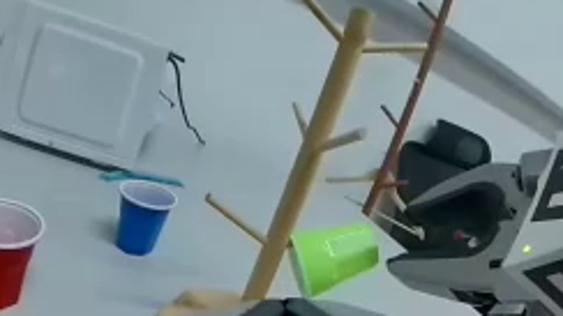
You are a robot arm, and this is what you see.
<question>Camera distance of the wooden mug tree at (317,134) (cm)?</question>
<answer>Roughly 28.8 cm</answer>
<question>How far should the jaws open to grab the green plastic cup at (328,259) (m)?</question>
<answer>Roughly 0.051 m</answer>
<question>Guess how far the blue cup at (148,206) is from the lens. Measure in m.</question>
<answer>Roughly 0.387 m</answer>
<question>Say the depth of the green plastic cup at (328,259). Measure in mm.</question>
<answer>Roughly 298 mm</answer>
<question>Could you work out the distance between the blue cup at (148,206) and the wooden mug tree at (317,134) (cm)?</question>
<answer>Roughly 22.6 cm</answer>
